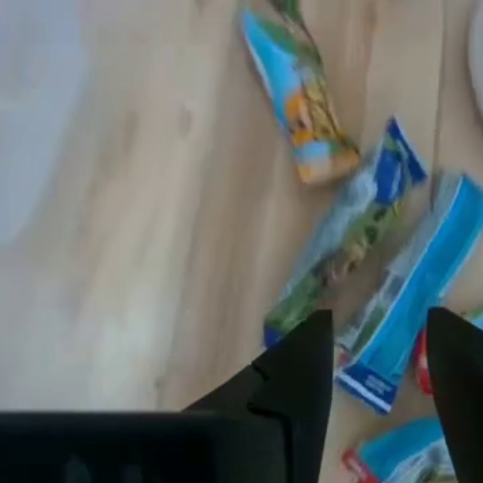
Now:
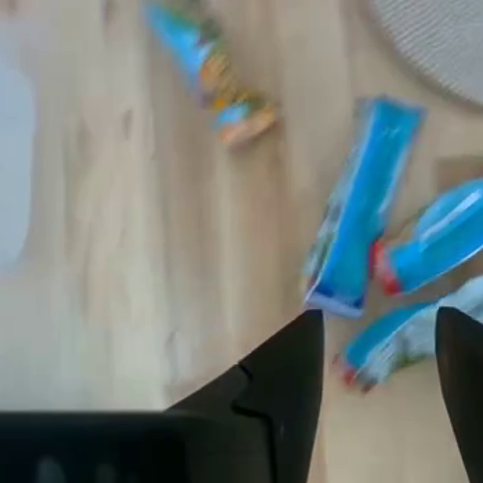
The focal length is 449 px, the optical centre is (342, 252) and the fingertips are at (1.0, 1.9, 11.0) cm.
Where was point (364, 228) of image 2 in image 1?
[420, 312]
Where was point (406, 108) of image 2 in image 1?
out of view
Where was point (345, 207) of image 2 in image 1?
[407, 284]
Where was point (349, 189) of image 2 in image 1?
[416, 262]
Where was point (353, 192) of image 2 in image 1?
[419, 267]
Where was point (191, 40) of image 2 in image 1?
[287, 58]
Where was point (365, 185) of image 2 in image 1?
[431, 262]
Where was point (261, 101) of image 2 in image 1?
[346, 145]
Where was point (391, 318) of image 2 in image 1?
[423, 427]
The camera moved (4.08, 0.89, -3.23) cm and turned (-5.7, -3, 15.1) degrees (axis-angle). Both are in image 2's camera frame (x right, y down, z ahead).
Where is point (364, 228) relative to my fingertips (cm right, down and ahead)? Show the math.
Match in image 1: (420, 312)
Lens distortion: small
Without the rotation = (420, 312) rotated by (5.7, 3, -15.1) degrees = (451, 242)
Parallax in x = 451 - 364 = 87 px
Pixels from centre = 451 - 342 = 109 px
Depth = (focal length * move right - pixels from centre * move ahead) / parallax = (449 * 4.08 - 109 * (-3.23)) / 87 = (1831.92 - (-352.07)) / 87 = 2183.99 / 87 = 25.1 cm
Right of the camera = (x - centre x) * depth / focal length = (364 - 342) * 25.1 / 449 = 1.2 cm
Down from the camera = (y - centre y) * depth / focal length = (228 - 252) * 25.1 / 449 = -1.3 cm
Offset = (right, down, depth) - fingertips = (1.2, -1.3, 25.1) - (1.0, 1.9, 11.0) = (0.2, -3.2, 14.1) cm
Would the fingertips close on that exact spot? no
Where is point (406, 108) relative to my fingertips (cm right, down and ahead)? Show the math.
Match in image 1: out of view, so can't triangulate
Estimated depth ≈ 27.0 cm
Right of the camera = (x - centre x) * depth / focal length = (406 - 342) * 27.0 / 449 = 3.8 cm
Down from the camera = (y - centre y) * depth / focal length = (108 - 252) * 27.0 / 449 = -8.7 cm
Offset = (right, down, depth) - fingertips = (3.8, -8.7, 27.0) - (1.0, 1.9, 11.0) = (2.8, -10.6, 16.0) cm
Would the fingertips close on that exact spot? no
